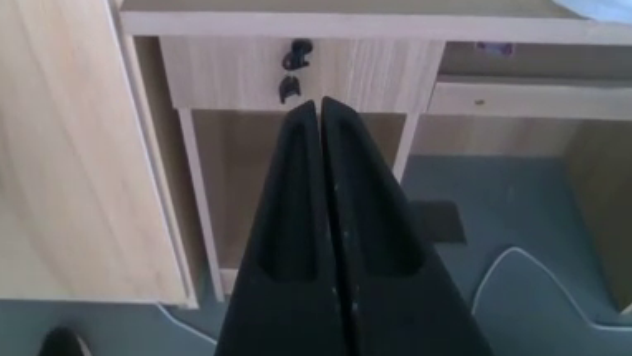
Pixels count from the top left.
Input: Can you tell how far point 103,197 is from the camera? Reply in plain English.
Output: Along the camera's viewing axis, point 103,197 is 29.8 inches out.
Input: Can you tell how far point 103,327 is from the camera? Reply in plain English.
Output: Along the camera's viewing axis, point 103,327 is 41.8 inches out.
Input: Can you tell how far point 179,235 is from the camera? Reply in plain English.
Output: Along the camera's viewing axis, point 179,235 is 33.7 inches out.
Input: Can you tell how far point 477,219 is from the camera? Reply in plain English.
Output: Along the camera's viewing axis, point 477,219 is 51.2 inches out.
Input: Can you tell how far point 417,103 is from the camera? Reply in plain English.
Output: Along the camera's viewing axis, point 417,103 is 26.4 inches out.
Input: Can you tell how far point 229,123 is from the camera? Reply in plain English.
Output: Along the camera's viewing axis, point 229,123 is 45.1 inches out.
